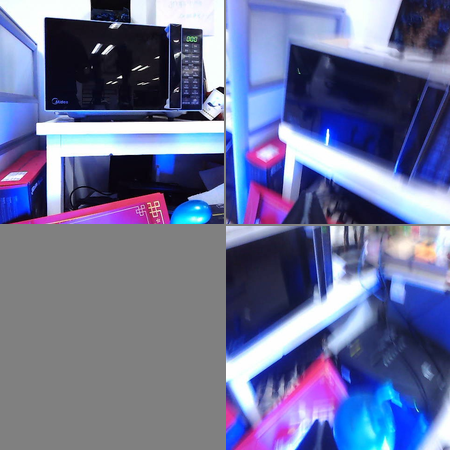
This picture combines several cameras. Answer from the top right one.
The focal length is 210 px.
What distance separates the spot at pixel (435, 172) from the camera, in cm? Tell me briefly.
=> The z-distance from the camera to the spot at pixel (435, 172) is 48.1cm.
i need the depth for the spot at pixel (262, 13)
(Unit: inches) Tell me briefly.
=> The range from the camera to the spot at pixel (262, 13) is 25.0in.
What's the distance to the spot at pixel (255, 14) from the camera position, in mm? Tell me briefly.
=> The distance between the lens and the spot at pixel (255, 14) is 610mm.
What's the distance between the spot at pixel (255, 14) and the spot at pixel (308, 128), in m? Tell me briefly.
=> From the spot at pixel (255, 14) to the spot at pixel (308, 128) it is 0.367m.
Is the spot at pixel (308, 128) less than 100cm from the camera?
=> yes
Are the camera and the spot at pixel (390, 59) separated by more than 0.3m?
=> yes
